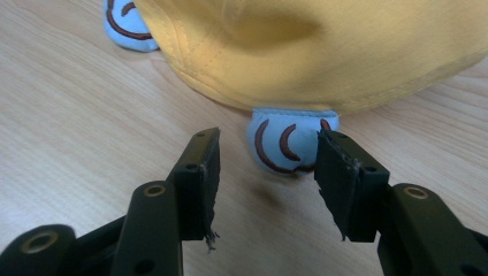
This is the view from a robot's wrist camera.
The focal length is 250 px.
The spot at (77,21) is 0.0 cm above the tabletop.
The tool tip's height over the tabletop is 2.6 cm.
